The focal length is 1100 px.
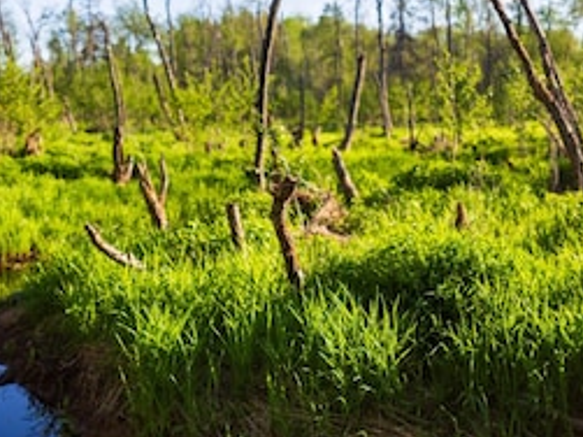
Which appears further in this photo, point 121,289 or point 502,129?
point 502,129

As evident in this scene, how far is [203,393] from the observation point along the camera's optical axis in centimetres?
747

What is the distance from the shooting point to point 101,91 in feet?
135

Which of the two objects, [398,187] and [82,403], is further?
[398,187]

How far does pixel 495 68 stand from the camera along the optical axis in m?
52.9

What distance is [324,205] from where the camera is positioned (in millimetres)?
12816

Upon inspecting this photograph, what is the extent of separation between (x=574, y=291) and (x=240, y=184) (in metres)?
12.3

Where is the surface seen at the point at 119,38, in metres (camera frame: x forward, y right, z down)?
(63.16, -9.83, -10.29)

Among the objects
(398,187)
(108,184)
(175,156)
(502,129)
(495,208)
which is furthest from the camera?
(502,129)

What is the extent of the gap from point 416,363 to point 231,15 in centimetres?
5238

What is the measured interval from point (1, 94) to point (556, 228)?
657 inches

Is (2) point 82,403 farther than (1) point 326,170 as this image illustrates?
No

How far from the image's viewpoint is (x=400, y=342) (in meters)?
7.25

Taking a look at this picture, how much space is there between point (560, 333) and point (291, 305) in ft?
6.35

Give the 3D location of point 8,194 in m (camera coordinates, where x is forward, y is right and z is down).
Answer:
(18.60, -4.78, -0.41)

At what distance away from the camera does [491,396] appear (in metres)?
6.99

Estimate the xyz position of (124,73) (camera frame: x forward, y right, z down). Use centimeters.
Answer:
(4875, -739, -641)

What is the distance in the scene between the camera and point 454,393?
7.10 meters

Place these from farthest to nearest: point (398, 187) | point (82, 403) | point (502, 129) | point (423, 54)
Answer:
point (423, 54) → point (502, 129) → point (398, 187) → point (82, 403)

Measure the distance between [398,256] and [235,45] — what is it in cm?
5125

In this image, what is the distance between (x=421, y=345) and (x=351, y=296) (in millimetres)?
751

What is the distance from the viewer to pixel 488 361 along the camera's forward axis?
7.00 m

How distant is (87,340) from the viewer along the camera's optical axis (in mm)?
9354
